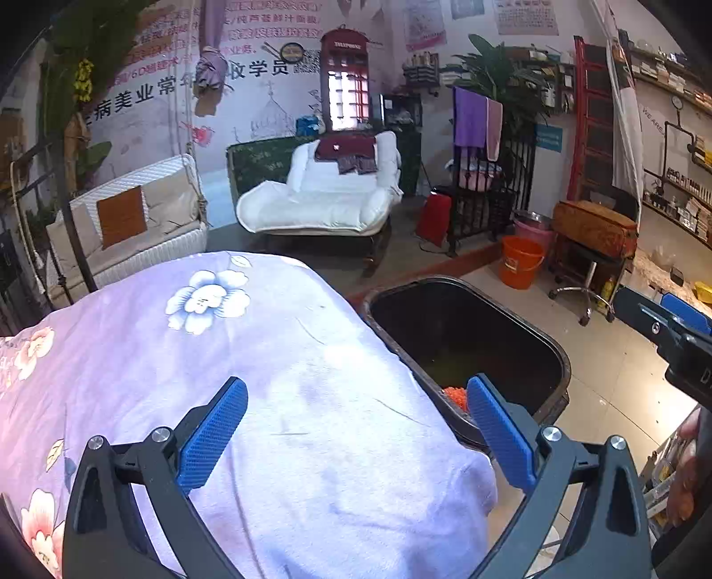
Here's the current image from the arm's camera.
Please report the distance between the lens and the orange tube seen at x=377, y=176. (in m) no orange tube visible
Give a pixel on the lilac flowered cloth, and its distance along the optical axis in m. x=249, y=352, 0.274 m
